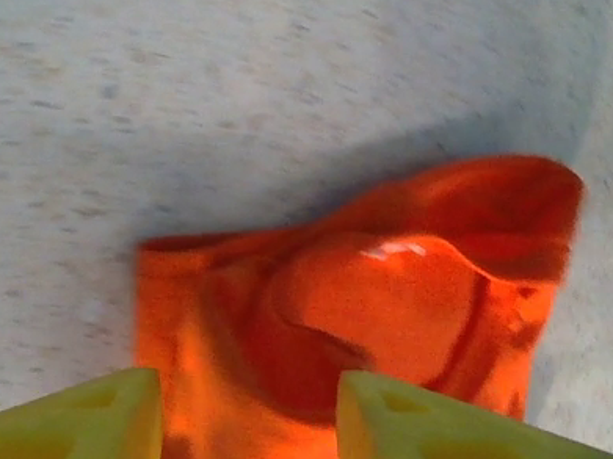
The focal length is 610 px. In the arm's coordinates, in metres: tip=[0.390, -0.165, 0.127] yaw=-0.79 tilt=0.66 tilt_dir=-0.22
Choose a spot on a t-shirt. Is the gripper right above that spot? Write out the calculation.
T-shirt: at (397, 289)
Spot straight below the gripper: (49, 249)
Error right in the image ≈ 0.130 m
Error up in the image ≈ -0.028 m
Image right, in the arm's axes = (cos(yaw), sin(yaw)) = (cos(-0.79), sin(-0.79)) = (0.704, -0.710)
Image up, in the arm's axes = (-sin(yaw), cos(yaw)) = (0.710, 0.704)
Move = error right * image right + error up * image up = 0.130 * (0.704, -0.710) + (-0.028) * (0.710, 0.704) = (0.072, -0.112) m
Goal = tip + move = (0.390, -0.165) + (0.072, -0.112) = (0.462, -0.277) m
Length of the move = sqrt(0.072^2 + (-0.112)^2) = 0.133 m
Lined up (within 0.02 m)? 0.133 >= 0.02, so no
